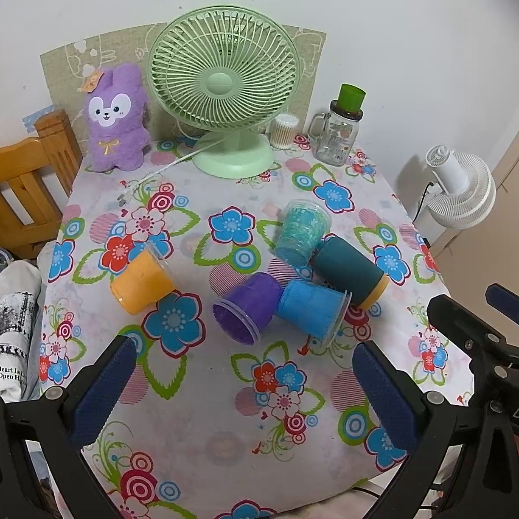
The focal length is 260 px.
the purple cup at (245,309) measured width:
6 cm.
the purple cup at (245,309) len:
9 cm.
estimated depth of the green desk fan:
27 cm.
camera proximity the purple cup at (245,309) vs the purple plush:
The purple cup.
